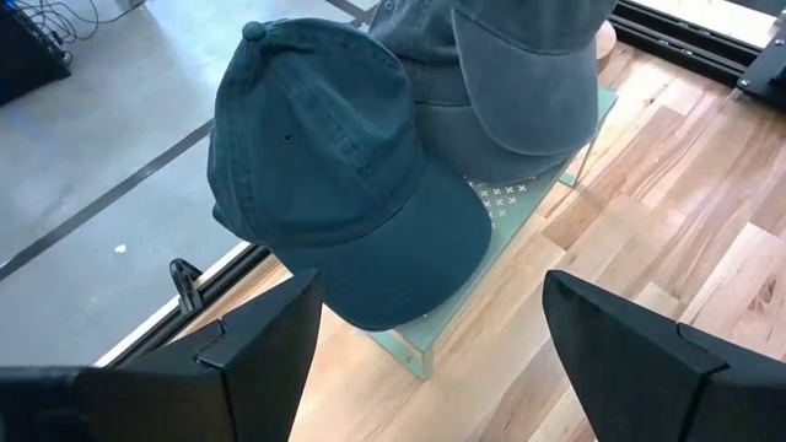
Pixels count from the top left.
If the top button @ x=254, y=31 tows the grey hat @ x=506, y=146 behind it, which way is the pair heading in the image, left or right?

Left.

From the camera's view, which side of the grey hat @ x=506, y=146 should I push, left or right, to slide it away from the top button @ x=254, y=31?

Left.

Camera's-eye view: which sideways move, left or right, would carry the gripper clear of the denim hat @ x=334, y=192?

Right.

If the image is read out row by row starting from the top, is the top button @ x=254, y=31 reached after the denim hat @ x=334, y=192?

No.

